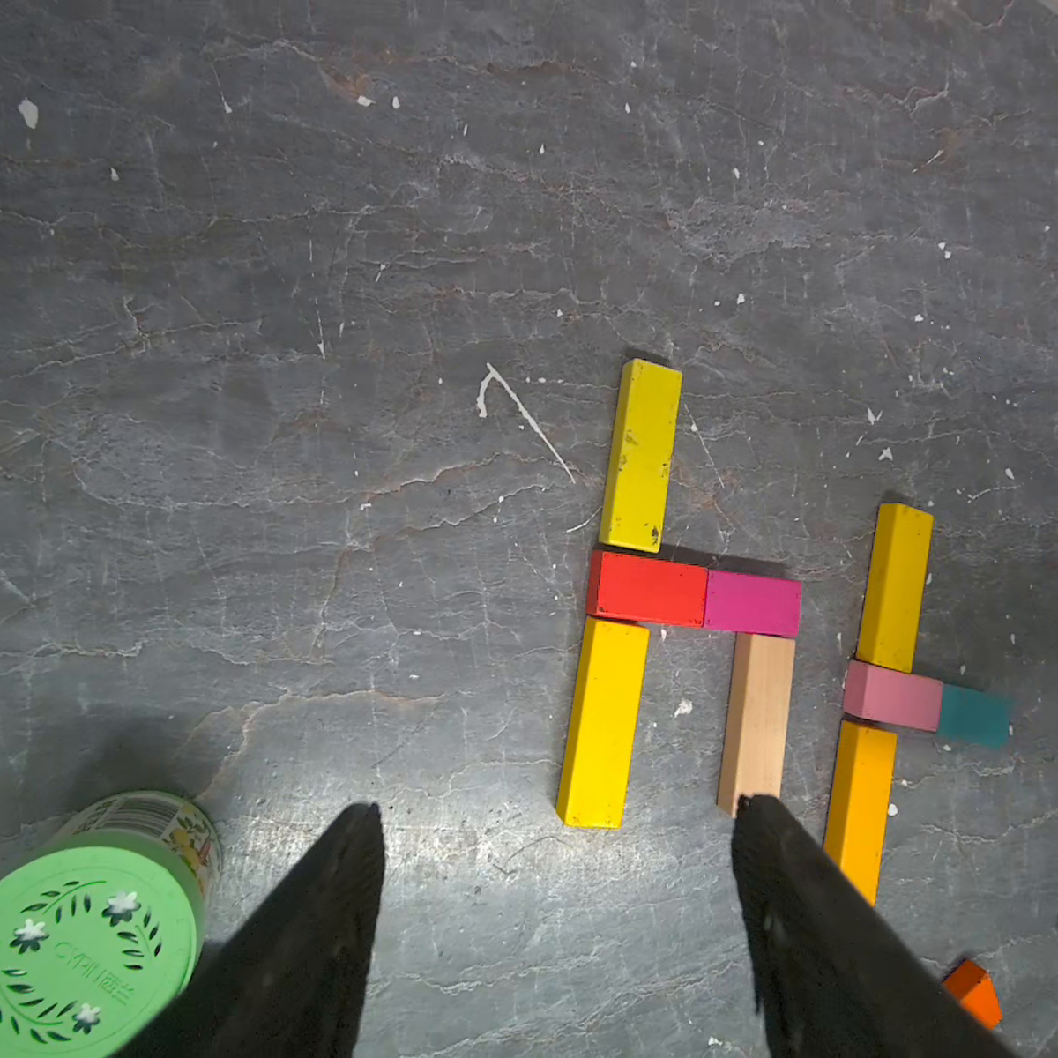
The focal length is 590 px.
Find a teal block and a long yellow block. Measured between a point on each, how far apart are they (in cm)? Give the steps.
Teal block: pixel (971, 714), depth ≈ 36.6 cm
Long yellow block: pixel (647, 409), depth ≈ 29.8 cm
Offset across the image ≈ 26.8 cm
Depth offset = 36.6 - 29.8 = 6.8 cm
Total distance = √(offset across the image² + depth offset²) = √(26.8² + 6.8²) = 27.6 cm
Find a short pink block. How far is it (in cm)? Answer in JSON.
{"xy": [748, 604], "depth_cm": 31.0}
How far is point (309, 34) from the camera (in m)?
0.268
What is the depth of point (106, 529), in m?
0.233
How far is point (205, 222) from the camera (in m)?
0.250
